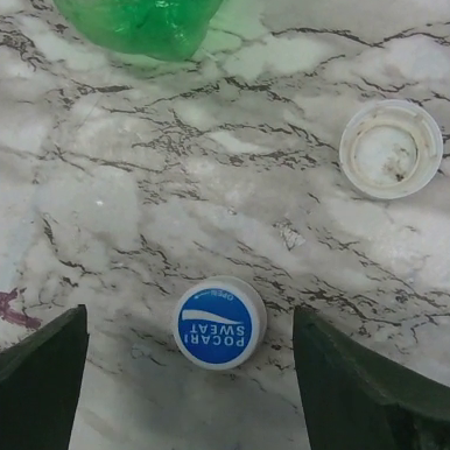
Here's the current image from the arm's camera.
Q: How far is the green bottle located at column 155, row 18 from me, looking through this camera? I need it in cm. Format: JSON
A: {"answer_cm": 14}
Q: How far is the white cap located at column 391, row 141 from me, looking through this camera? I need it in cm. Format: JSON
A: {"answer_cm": 15}
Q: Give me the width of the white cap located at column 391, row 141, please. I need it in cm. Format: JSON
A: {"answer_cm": 3}
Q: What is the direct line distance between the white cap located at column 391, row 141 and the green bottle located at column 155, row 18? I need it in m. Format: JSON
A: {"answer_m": 0.08}
